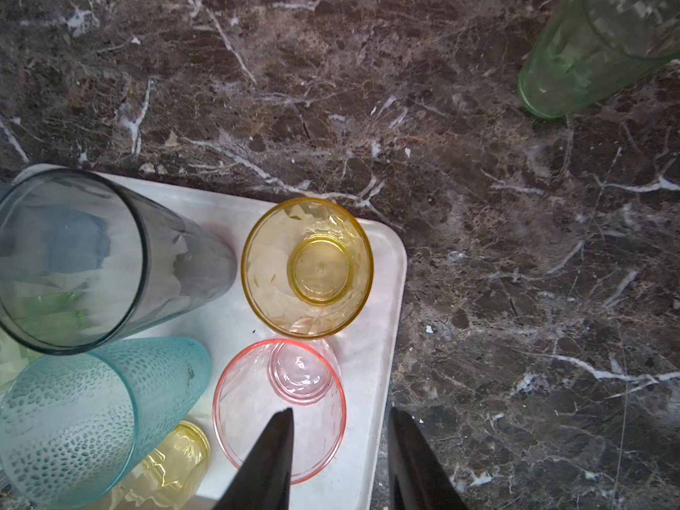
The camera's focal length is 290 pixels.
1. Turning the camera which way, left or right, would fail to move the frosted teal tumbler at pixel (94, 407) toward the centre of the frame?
Right
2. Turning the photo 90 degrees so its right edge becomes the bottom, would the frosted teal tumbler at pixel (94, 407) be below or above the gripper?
Above
